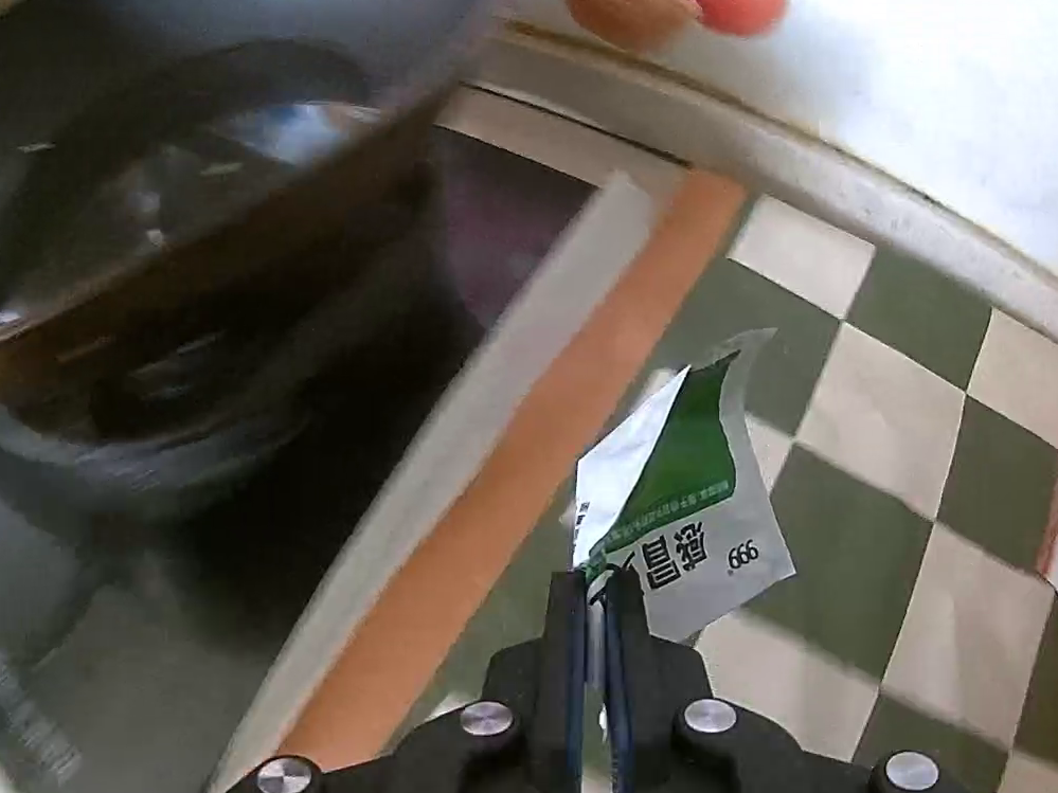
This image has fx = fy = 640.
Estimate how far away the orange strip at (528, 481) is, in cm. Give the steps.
Physical span ≈ 3.5 cm
Edge pixels: (489, 454), (554, 499)
Apparent span = √((554 - 489)² + (499 - 454)²) = 79 px
Depth = focal length × physical span / apparent span = 640 × 3.5 / 79 = 28.4 cm
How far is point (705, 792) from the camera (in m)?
0.063
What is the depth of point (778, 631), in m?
0.259
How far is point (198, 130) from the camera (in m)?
0.299
